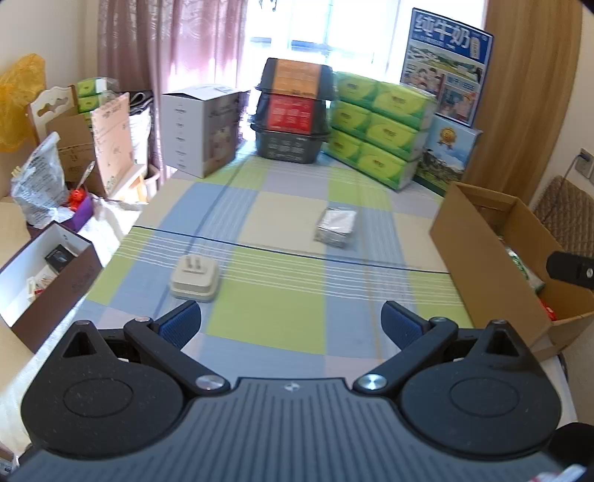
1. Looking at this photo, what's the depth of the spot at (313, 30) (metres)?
It's 1.361 metres away.
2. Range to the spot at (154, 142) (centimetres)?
I'd estimate 148.0 centimetres.
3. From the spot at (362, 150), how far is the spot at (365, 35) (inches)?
Roughly 50.0 inches in a straight line.
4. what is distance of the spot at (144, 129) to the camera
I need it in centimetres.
Around 130.2 centimetres.
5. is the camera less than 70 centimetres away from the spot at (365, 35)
no
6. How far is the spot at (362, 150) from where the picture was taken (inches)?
Looks like 26.4 inches.
